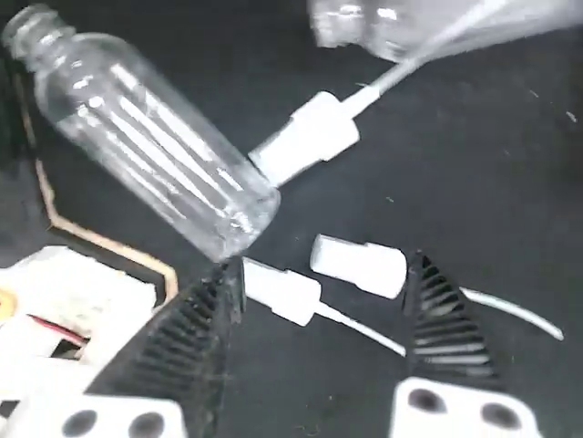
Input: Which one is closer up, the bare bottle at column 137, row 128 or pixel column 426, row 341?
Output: pixel column 426, row 341
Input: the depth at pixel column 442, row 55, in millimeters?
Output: 179 mm
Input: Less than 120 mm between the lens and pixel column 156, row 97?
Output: no
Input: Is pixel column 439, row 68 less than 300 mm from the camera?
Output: yes
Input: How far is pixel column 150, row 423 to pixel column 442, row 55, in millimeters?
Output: 175 mm
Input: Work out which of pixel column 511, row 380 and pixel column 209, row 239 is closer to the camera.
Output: pixel column 511, row 380
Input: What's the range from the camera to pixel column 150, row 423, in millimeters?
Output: 74 mm
